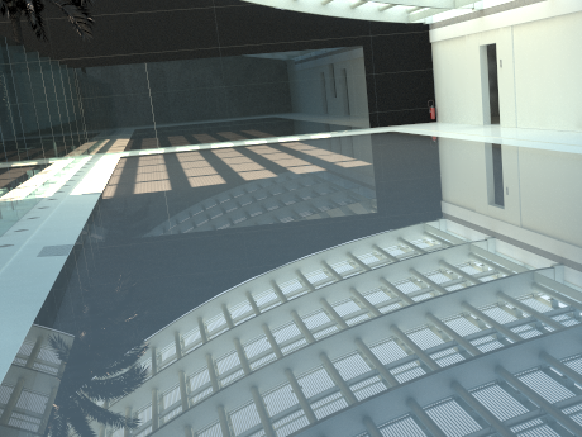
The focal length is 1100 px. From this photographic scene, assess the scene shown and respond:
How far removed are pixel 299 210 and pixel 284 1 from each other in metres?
24.7

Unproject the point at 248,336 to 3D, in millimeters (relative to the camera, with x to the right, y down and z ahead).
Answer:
(-288, 776, 7458)

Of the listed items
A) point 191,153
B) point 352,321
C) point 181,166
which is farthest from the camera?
point 191,153

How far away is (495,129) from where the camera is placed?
3124 cm

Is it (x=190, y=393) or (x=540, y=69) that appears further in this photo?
(x=540, y=69)

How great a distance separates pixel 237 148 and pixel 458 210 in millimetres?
21546

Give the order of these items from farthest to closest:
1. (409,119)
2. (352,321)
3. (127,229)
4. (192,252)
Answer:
(409,119) → (127,229) → (192,252) → (352,321)

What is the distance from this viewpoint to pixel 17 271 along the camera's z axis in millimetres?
11667

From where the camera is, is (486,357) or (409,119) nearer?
(486,357)

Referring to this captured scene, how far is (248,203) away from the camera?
16941mm

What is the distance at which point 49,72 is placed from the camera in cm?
2742

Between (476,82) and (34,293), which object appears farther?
(476,82)

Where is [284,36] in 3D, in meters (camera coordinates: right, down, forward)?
(-0.14, -5.90, 39.59)

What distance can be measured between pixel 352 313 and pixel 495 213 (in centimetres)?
540

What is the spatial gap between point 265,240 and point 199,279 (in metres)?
2.41

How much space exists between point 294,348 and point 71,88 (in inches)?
1114

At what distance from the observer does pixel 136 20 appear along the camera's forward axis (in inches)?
1535

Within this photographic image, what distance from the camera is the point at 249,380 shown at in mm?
6243

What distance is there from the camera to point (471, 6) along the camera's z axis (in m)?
33.5

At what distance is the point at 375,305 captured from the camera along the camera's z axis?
8.06 m

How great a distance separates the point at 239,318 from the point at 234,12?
32.1m

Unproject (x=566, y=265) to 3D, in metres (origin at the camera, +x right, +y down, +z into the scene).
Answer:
(2.23, 0.35, 8.95)

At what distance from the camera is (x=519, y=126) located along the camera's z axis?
102 ft
